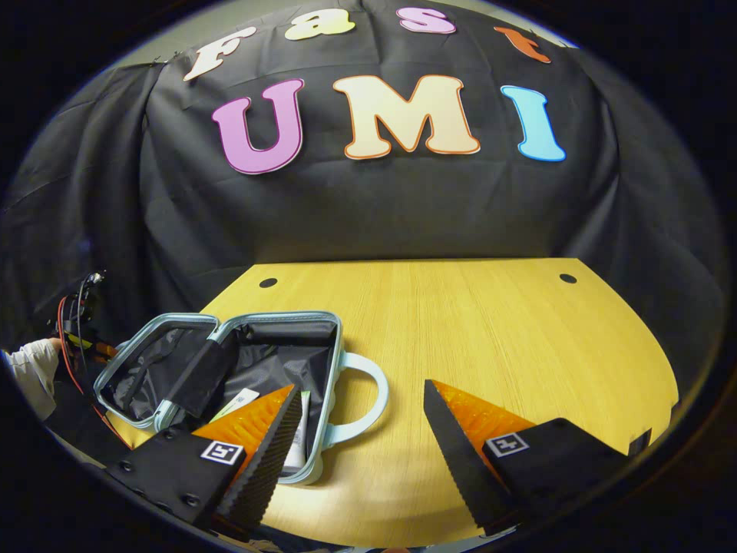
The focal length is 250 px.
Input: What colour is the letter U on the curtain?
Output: Purple
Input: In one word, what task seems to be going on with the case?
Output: Packing
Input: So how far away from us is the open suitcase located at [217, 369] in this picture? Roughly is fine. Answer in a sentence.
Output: The open suitcase located at [217, 369] appears at a camera distance of 34 centimetres.
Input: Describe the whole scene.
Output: A two-fingered gripper reaches over a wooden table, with a small case lying open on the left side and a few items inside it. Behind the table hangs a dark curtain decorated with colourful letters spelling "Fast UMI". Part of a person's arm or hand and some wires can be seen at the far left.
